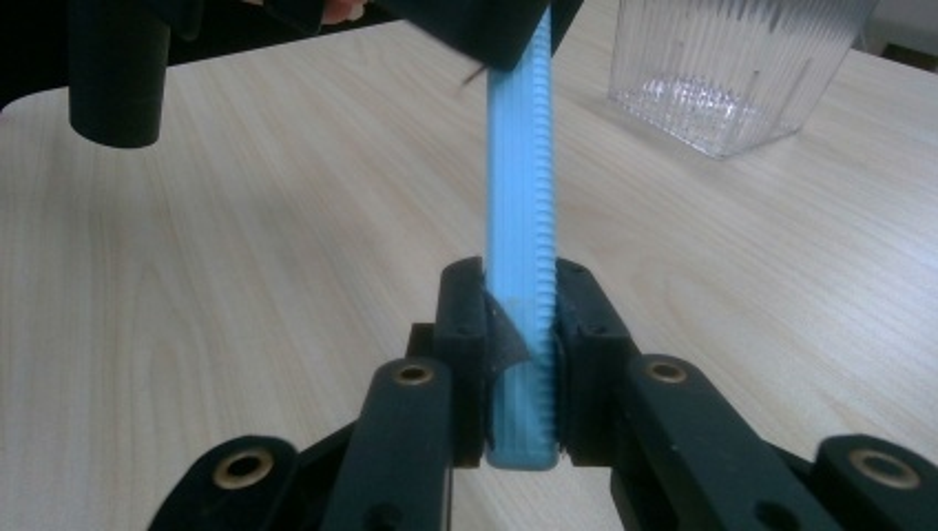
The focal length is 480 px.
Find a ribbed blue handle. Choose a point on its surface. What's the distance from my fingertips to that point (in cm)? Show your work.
Where the fingertips would meet: at (505, 302), depth ≈ 11.2 cm
Ribbed blue handle: at (523, 255), depth ≈ 9.2 cm
Ahead = object depth − fingertip depth = 9.2 − 11.2 = -2.0 cm
Right of the fingertips ≈ 0.2 cm
Down from the fingertips ≈ -1.0 cm
Straight-line distance = √(ahead² + right² + down²) = √((-2.0)² + 0.2² + (-1.0)²) = 2.2 cm
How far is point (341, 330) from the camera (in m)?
0.188
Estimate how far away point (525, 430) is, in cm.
7.9
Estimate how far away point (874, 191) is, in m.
0.252
